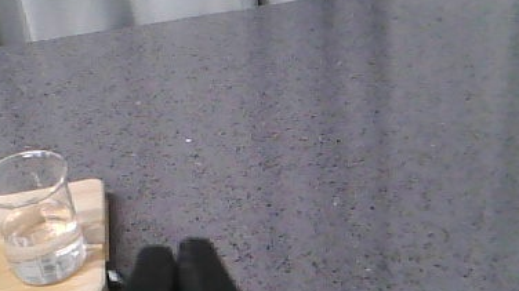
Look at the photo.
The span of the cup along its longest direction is 3.0 inches.
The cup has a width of 1.6 inches.
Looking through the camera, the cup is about 14.7 inches away.
